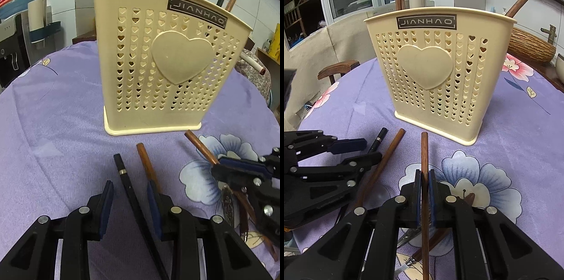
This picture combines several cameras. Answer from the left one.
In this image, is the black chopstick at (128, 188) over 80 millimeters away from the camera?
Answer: Yes
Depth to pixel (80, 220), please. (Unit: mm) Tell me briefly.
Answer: About 63 millimeters from the camera.
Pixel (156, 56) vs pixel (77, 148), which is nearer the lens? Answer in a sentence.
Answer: Pretty sure it's pixel (156, 56).
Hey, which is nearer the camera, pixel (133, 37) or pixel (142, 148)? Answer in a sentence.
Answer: Pixel (133, 37) sits closer.
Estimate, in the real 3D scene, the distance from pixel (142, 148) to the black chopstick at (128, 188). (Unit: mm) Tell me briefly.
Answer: Looks like 47 millimeters.
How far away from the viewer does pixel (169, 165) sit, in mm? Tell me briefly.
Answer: 148 millimeters.
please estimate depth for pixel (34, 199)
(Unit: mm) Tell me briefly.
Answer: Approximately 102 millimeters.
